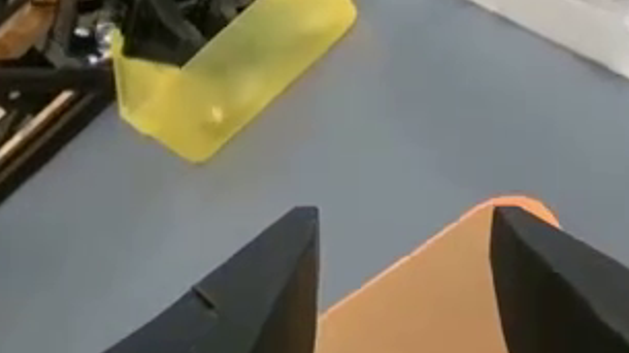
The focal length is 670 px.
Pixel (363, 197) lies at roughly 35 cm from the camera.
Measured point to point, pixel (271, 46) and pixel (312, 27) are 3 cm apart.
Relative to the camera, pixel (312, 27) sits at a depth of 47 cm.
